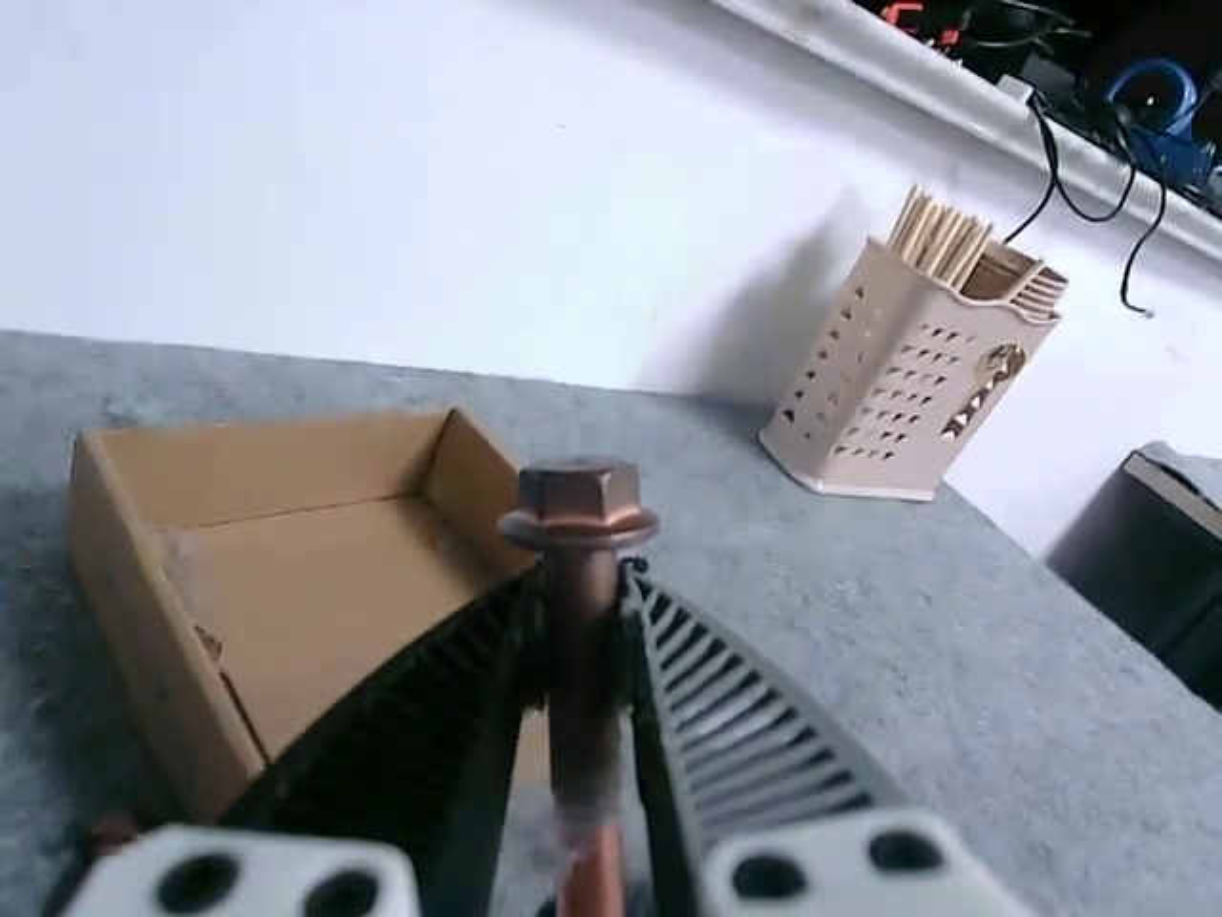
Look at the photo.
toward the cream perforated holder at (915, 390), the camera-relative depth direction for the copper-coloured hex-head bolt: farther
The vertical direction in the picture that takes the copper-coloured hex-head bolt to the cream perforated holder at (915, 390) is up.
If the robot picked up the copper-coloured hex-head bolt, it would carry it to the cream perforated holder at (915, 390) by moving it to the right in the frame.
